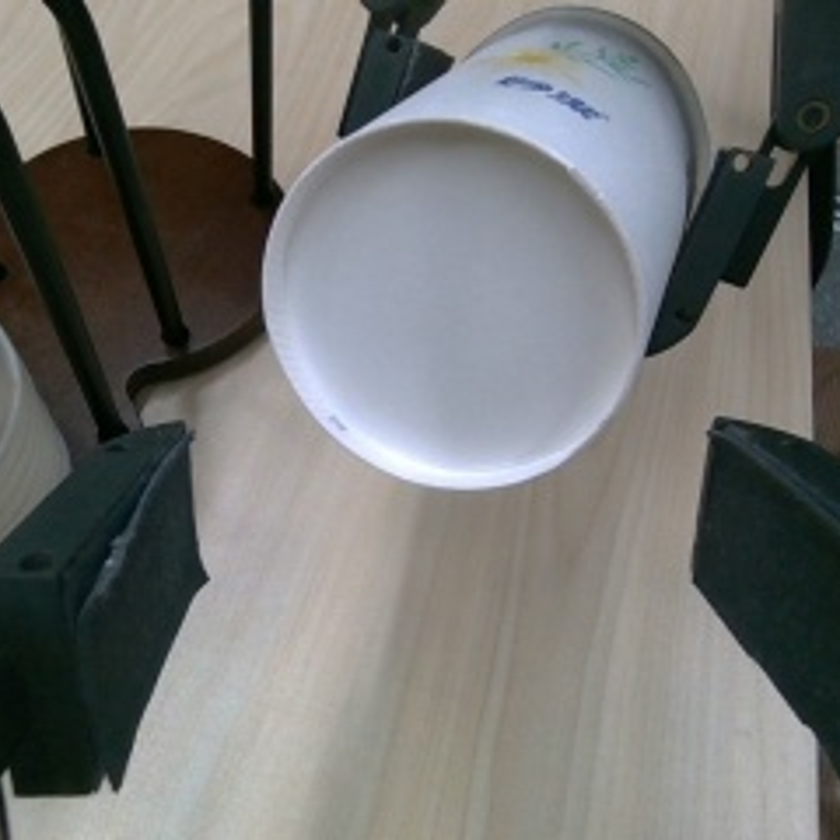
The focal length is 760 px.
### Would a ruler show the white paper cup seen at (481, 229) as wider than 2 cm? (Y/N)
Y

